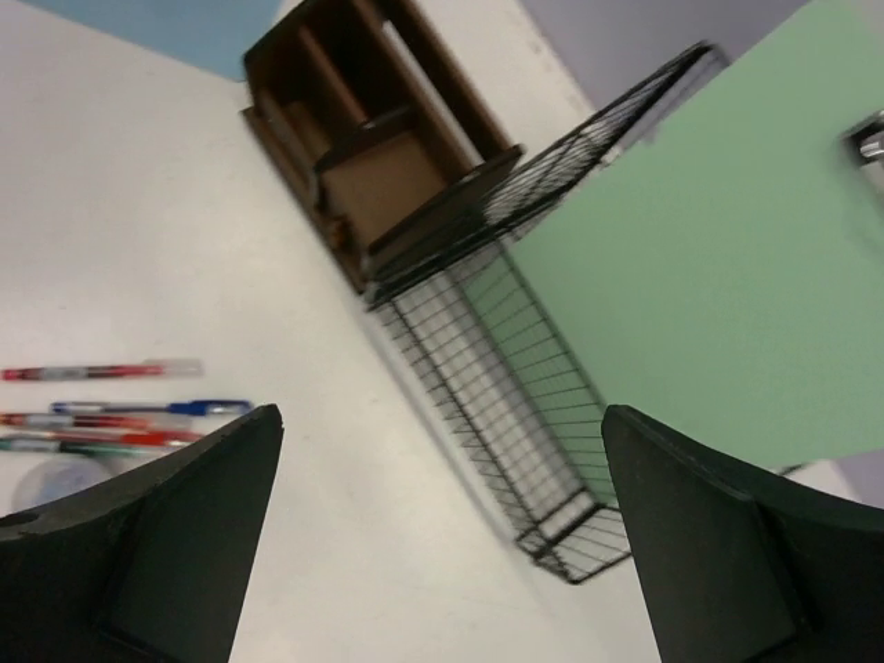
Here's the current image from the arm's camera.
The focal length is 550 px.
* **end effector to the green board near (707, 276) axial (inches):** 6
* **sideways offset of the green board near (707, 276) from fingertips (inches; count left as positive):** -6
